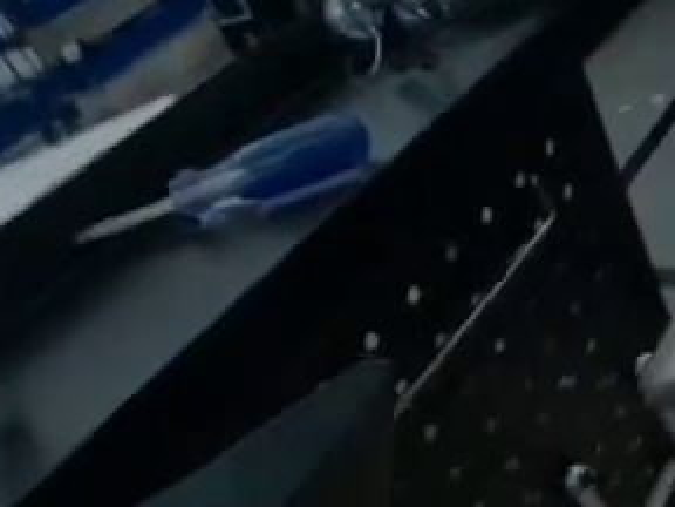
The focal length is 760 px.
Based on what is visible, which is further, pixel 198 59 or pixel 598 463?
pixel 198 59

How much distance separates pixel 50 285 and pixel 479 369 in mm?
216

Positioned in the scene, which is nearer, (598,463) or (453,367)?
(453,367)

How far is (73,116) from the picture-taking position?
5.227m

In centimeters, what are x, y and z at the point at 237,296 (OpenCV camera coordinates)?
(-2.4, 1.1, 19.8)

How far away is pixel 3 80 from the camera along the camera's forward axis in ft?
16.508

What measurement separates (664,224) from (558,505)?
1.820 m

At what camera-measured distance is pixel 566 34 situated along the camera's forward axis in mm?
271

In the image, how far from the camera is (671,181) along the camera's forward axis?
2.203m

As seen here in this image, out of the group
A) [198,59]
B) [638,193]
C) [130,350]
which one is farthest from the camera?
[198,59]

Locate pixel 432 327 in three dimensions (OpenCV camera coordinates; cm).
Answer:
(4.8, 3.7, 37.5)

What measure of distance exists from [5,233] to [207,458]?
0.233 metres

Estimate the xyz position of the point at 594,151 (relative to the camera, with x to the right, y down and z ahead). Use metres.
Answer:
(0.157, -0.063, 0.446)

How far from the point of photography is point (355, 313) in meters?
0.348

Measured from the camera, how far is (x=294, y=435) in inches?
3.14

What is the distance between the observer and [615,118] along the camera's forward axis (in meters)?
2.650

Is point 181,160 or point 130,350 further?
point 181,160

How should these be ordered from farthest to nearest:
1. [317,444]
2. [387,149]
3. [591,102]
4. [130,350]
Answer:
[591,102] → [387,149] → [130,350] → [317,444]

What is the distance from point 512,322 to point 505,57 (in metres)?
0.195

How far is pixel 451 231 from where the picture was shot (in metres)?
0.379

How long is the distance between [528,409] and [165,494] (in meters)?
0.385

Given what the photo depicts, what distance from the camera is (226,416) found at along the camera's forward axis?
0.644 ft
